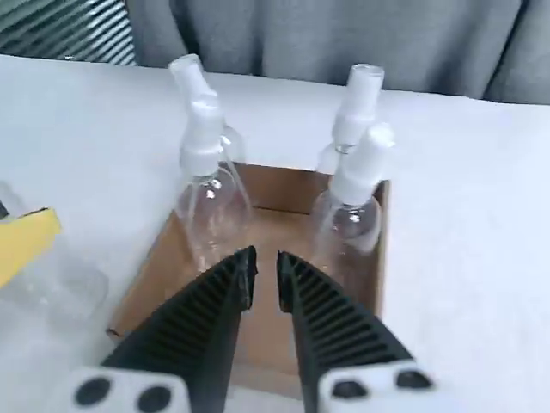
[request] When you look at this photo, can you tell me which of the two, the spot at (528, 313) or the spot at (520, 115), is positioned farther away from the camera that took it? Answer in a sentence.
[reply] Of the spot at (528, 313) and the spot at (520, 115), the one farther from the camera is the spot at (520, 115).
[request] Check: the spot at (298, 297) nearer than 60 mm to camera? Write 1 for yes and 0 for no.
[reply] 0
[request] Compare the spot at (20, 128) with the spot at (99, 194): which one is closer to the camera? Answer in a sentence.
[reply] Depth-wise, of the spot at (20, 128) and the spot at (99, 194), the nearer is the spot at (99, 194).
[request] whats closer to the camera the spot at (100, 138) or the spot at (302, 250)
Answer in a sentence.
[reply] Comparing how far the spot at (100, 138) and the spot at (302, 250) are from the camera, the nearer is the spot at (302, 250).
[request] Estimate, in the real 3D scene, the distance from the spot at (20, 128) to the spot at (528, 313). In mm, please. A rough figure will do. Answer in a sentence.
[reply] The straight-line distance between the spot at (20, 128) and the spot at (528, 313) is 542 mm.
